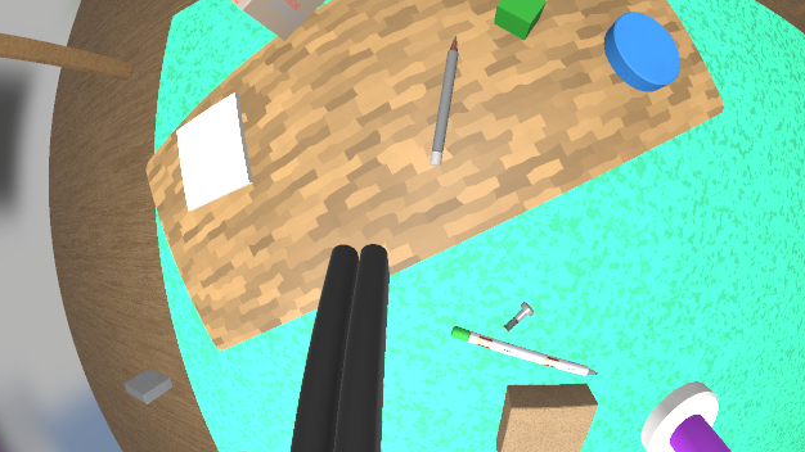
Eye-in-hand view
### Looking at this frame, how far are the fingertips from the pen at <521, 352>? Reply in plain English.
Distance is 15.0 cm.

### from the fingertips, is the pen at <444, 104> under 5.2 cm away
Reply YES or NO.
NO

### Along the tool's pointing axis, how far past the tip is the bolt at <520, 316>? Reply in plain English.
Around 3.2 cm forward.

### left shift needed to align gripper with the box at <544, 423>? Reply YES or NO.
NO

### Is the gripper going to be short of the block at <518, 12> even after moving 8.4 cm in the direction it points? Reply YES or NO.
YES

### To get my fingers lined up with the tile at <214, 153>, which way and how far do I move sideways? Reply in plain English.
15.2 cm left or so.

